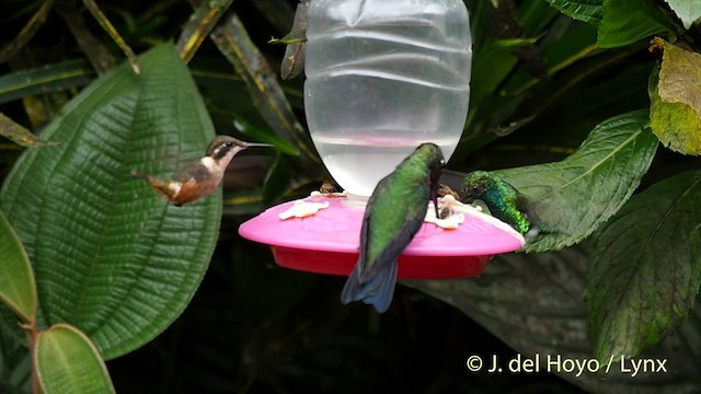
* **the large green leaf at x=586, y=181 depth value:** 96.1 cm.
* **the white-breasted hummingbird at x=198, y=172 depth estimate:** 93.6 cm.
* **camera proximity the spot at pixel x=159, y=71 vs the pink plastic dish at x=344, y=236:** The pink plastic dish at x=344, y=236.
